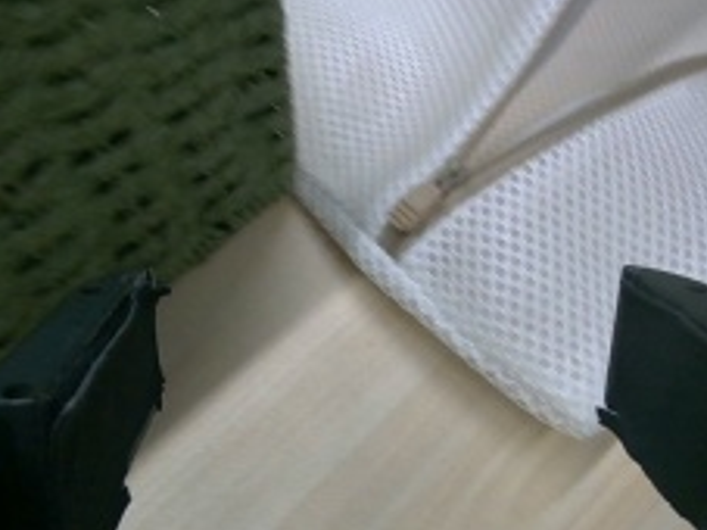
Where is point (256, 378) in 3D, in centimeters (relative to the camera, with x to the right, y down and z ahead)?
(-2.9, 3.4, 19.9)

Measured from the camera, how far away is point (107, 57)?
138 millimetres

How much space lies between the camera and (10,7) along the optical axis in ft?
0.375

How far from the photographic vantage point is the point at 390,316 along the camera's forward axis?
212 mm

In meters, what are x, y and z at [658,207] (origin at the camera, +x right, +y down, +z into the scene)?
(0.103, -0.020, 0.232)

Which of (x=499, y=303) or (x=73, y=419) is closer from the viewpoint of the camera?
(x=73, y=419)

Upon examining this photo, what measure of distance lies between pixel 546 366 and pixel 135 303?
146mm

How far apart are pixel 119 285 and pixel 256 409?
0.110 metres

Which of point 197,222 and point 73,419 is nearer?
point 73,419

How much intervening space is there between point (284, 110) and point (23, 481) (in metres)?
0.150

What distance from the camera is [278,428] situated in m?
0.192

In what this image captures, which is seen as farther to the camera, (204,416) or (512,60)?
(512,60)

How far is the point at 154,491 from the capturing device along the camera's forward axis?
0.595 ft

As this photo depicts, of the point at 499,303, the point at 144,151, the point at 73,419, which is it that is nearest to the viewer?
the point at 73,419

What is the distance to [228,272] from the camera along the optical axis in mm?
216

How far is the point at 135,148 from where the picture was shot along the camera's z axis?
0.529 ft

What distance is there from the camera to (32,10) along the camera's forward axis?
0.388 ft

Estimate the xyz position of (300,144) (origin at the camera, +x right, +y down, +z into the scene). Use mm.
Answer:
(-19, -43, 241)

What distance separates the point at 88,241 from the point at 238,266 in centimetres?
5.7

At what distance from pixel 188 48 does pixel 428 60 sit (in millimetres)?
123

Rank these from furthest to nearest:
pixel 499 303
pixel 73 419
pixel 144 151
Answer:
pixel 499 303, pixel 144 151, pixel 73 419

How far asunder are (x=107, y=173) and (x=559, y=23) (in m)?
0.191

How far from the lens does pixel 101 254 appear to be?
176 millimetres
